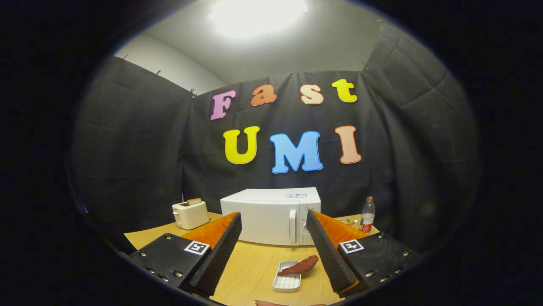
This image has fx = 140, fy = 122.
Input: The spot at pixel (199, 231) is how far from the camera?
Output: Approx. 0.090 metres.
Input: What distance separates the spot at pixel (278, 202) from the camera?
Output: Approx. 0.450 metres.
Input: Need to know the nearer one: the spot at pixel (214, 197) or the spot at pixel (358, 205).
Output: The spot at pixel (358, 205).
Input: Guess how far the spot at pixel (163, 156) is from the lens.
Output: Approx. 0.876 metres.
Input: The spot at pixel (315, 179) — depth?
Output: Approx. 0.840 metres.
Input: distance from camera to the spot at pixel (301, 249)?
Output: Approx. 0.405 metres.
Input: Give an estimate of the distance between the spot at pixel (214, 197) and the spot at pixel (301, 249).
Output: Approx. 0.788 metres.
